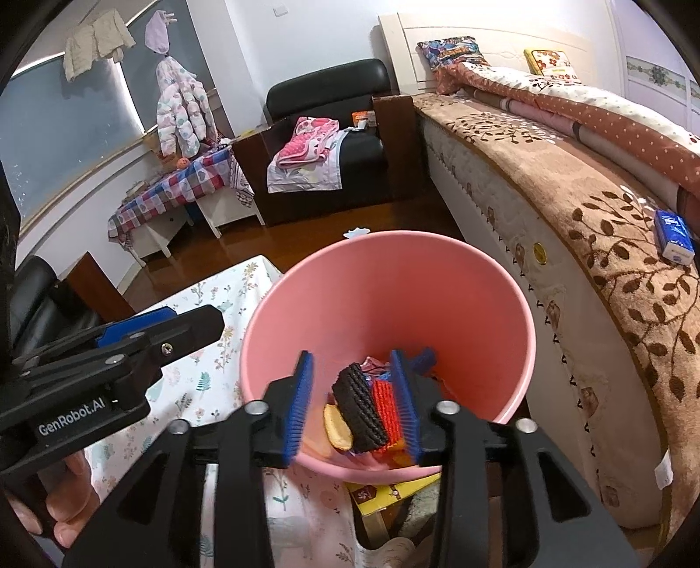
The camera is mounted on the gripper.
Query: Let me know the depth of the point at 405,137. Report lengths in centimeters.
Result: 107.1
Query: Which of the point at 236,320 or the point at 203,189 is the shorter distance from the camera?
Result: point at 236,320
Query: Which is nearer in depth, the point at 442,316 or the point at 230,100?
Result: point at 442,316
Query: how far is the point at 405,137 from the point at 442,316 in real life
Report lengths in centimeters.
Result: 107.2
Query: Work out how far the point at 311,60 is from the camera's viewpoint. Report lengths in centimeters.
Result: 131.4
Query: I'd like the distance from the camera to the point at 361,317. Report lengths in centimeters.
Result: 31.7
